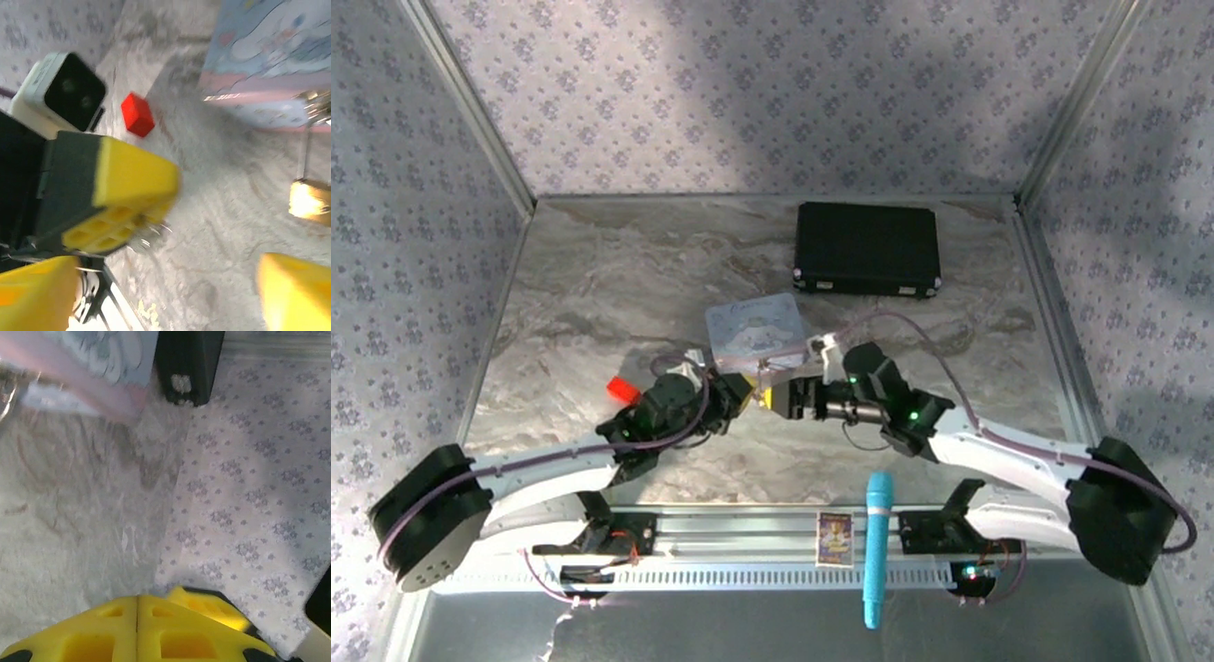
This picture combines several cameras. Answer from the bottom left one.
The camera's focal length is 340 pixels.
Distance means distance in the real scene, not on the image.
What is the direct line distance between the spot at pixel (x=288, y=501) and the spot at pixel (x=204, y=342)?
427 millimetres
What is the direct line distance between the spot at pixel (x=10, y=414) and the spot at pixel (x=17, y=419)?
7 millimetres
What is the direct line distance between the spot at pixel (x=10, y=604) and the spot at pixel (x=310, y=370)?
775 millimetres
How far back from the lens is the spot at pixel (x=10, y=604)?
233 millimetres
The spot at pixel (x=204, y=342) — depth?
379 millimetres
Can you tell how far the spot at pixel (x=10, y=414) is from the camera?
199 millimetres
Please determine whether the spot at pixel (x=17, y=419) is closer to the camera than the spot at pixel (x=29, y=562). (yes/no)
yes
